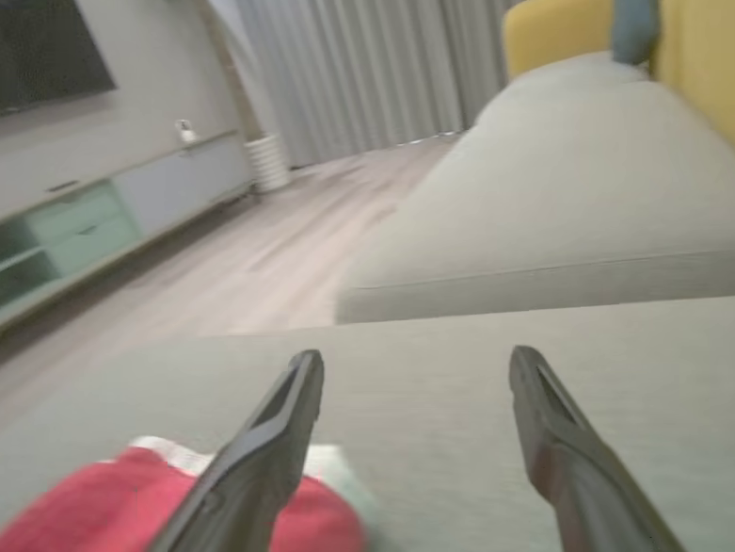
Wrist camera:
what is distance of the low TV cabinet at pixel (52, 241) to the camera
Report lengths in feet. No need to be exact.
7 feet

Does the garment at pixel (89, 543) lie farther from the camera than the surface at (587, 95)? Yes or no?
no

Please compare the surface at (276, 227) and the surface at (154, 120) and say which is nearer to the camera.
the surface at (276, 227)

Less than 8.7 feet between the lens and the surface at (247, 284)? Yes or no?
yes

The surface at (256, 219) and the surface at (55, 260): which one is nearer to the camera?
the surface at (55, 260)

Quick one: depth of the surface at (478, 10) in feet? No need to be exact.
11 feet

